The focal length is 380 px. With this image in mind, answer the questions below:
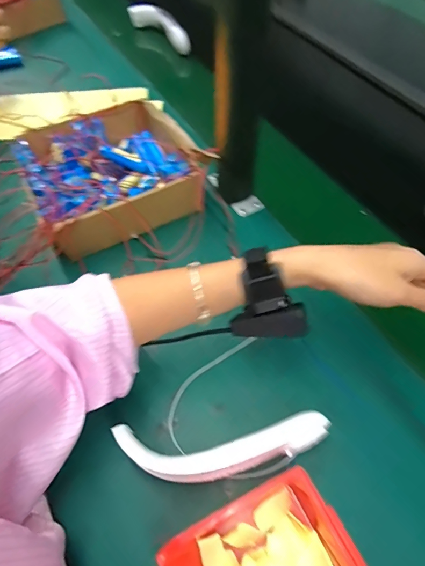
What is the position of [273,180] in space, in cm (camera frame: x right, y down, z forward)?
(9.3, -15.4, 56.8)

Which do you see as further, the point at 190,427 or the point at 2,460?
the point at 190,427

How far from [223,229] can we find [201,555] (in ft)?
1.228

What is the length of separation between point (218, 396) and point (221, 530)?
131 mm

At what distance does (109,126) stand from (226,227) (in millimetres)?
251

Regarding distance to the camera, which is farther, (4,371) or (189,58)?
(189,58)

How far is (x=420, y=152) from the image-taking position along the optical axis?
1.091 meters

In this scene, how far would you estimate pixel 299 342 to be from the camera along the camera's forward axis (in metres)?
0.447

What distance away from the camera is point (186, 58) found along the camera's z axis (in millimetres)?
859

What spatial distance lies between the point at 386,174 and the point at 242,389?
39.99 inches

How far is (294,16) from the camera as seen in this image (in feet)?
4.795

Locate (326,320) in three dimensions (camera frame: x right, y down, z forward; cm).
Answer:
(13.6, 4.4, 44.9)

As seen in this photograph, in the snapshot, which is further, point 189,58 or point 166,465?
point 189,58

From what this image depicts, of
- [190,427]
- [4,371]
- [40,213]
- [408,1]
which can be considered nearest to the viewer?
[4,371]

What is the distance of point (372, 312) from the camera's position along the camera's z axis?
1.797 ft

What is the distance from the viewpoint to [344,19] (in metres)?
1.360

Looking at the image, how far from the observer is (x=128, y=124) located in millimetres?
612

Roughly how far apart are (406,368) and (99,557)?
34.9cm

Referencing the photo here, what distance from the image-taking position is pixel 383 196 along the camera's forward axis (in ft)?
3.969

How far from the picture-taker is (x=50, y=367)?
0.292 metres

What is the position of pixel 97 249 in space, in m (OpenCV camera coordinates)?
(-0.152, -0.045, 0.509)

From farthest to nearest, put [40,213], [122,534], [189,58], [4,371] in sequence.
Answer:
[189,58], [40,213], [122,534], [4,371]

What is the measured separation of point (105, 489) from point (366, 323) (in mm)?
323
